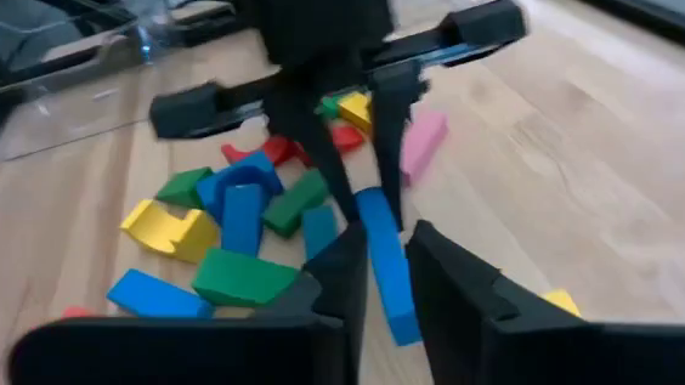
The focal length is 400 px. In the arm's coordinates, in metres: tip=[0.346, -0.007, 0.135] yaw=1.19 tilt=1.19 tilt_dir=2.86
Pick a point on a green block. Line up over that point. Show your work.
Green block: pixel (239, 281)
Going straight down, the gripper lands: below the picture
Offset right in the picture: about -0.119 m
Offset up in the picture: about 0.071 m
Picture right, in the arm's axes = (cos(yaw), sin(yaw)) = (cos(1.19), sin(1.19)) = (0.372, 0.928)
Picture up, in the arm's axes = (-sin(yaw), cos(yaw)) = (-0.928, 0.372)
Move = offset right * picture right + offset up * picture up = -0.119 * (0.372, 0.928) + 0.071 * (-0.928, 0.372) = (-0.110, -0.084) m
New position = tip + move = (0.346, -0.007) + (-0.110, -0.084) = (0.236, -0.091) m
Distance to move = sqrt((-0.110)^2 + (-0.084)^2) = 0.138 m
Lined up before the move (within 0.02 m)? 0.138 >= 0.02, so no
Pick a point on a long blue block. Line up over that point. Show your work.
Long blue block: pixel (389, 259)
Going straight down, the gripper lands: below the picture
Offset right in the picture: about -0.010 m
Offset up in the picture: about 0.031 m
Picture right, in the arm's axes = (cos(yaw), sin(yaw)) = (cos(1.19), sin(1.19)) = (0.372, 0.928)
Picture up, in the arm's axes = (-sin(yaw), cos(yaw)) = (-0.928, 0.372)
Move = offset right * picture right + offset up * picture up = -0.010 * (0.372, 0.928) + 0.031 * (-0.928, 0.372) = (-0.032, 0.002) m
New position = tip + move = (0.346, -0.007) + (-0.032, 0.002) = (0.314, -0.005) m
Distance to move = sqrt((-0.032)^2 + 0.002^2) = 0.032 m
Lined up before the move (within 0.02 m)? 0.032 >= 0.02, so no
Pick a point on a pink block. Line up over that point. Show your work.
Pink block: pixel (426, 131)
Going straight down, the gripper lands: below the picture
Offset right in the picture: about 0.019 m
Offset up in the picture: about 0.195 m
Picture right, in the arm's axes = (cos(yaw), sin(yaw)) = (cos(1.19), sin(1.19)) = (0.372, 0.928)
Picture up, in the arm's axes = (-sin(yaw), cos(yaw)) = (-0.928, 0.372)
Move = offset right * picture right + offset up * picture up = 0.019 * (0.372, 0.928) + 0.195 * (-0.928, 0.372) = (-0.174, 0.090) m
New position = tip + move = (0.346, -0.007) + (-0.174, 0.090) = (0.172, 0.083) m
Distance to move = sqrt((-0.174)^2 + 0.090^2) = 0.196 m
Lined up before the move (within 0.02 m)? 0.196 >= 0.02, so no
